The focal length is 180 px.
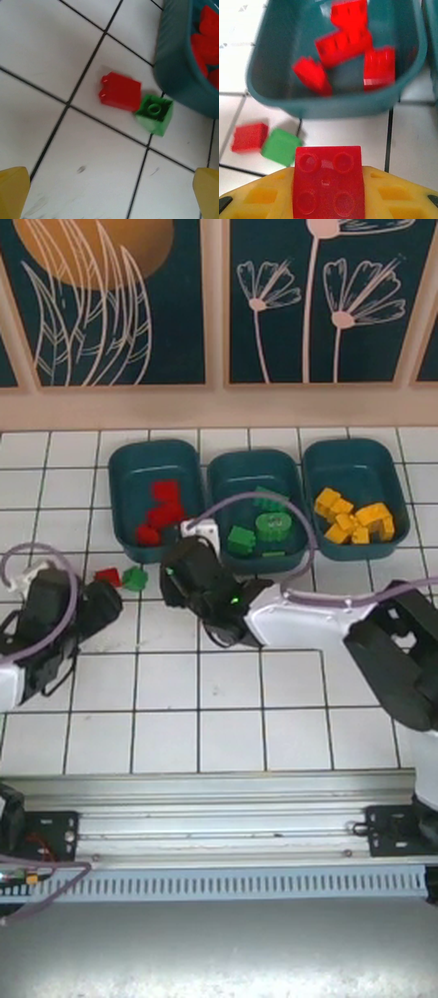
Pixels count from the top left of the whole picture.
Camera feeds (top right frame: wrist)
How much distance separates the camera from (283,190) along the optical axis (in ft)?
0.223

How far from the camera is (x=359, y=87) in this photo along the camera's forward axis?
0.208 m

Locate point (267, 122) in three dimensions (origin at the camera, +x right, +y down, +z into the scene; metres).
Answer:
(-0.078, 0.016, 0.227)

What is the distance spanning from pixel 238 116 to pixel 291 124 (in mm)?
85

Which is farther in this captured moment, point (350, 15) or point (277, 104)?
point (350, 15)

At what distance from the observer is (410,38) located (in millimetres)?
175

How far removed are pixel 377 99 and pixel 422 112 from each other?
0.236ft

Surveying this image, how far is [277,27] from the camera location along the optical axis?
23.0cm

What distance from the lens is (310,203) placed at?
0.073 metres

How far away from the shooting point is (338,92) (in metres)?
0.214

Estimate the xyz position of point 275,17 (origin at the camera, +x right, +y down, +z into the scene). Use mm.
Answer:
(-68, -117, 229)

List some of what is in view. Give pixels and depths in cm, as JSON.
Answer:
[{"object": "red four-stud brick", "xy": [328, 180], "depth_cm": 7.6}]

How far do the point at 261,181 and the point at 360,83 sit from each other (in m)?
0.163

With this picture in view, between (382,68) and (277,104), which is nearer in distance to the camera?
(277,104)

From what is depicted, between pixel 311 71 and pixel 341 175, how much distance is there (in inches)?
5.68

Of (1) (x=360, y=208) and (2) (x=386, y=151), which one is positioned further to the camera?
(2) (x=386, y=151)

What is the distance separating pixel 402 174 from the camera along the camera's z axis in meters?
0.162

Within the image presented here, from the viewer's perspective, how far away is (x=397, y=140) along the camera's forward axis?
175mm
